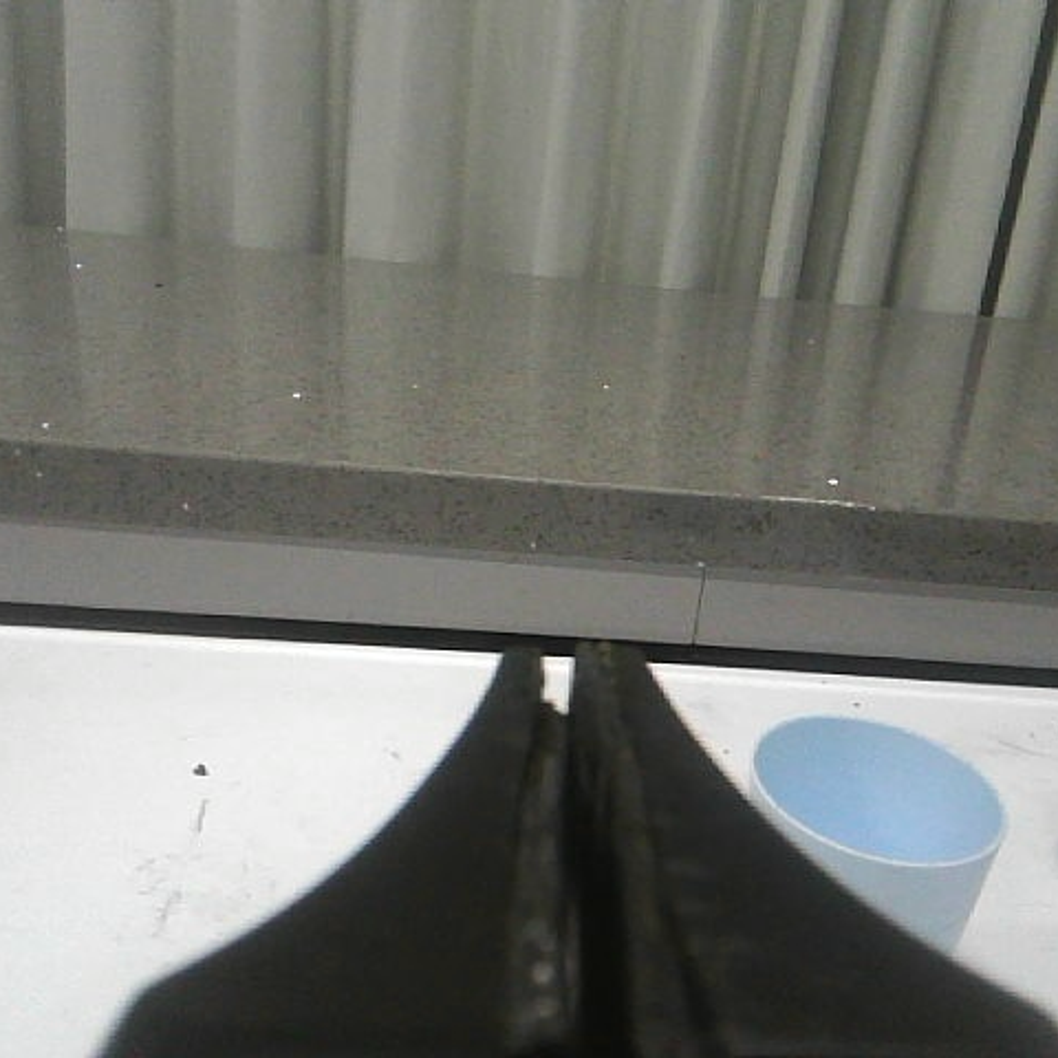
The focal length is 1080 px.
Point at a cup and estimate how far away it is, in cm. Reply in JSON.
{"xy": [900, 821], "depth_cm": 36.6}
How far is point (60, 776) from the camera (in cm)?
42.8
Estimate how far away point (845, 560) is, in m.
0.55
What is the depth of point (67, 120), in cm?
104.4
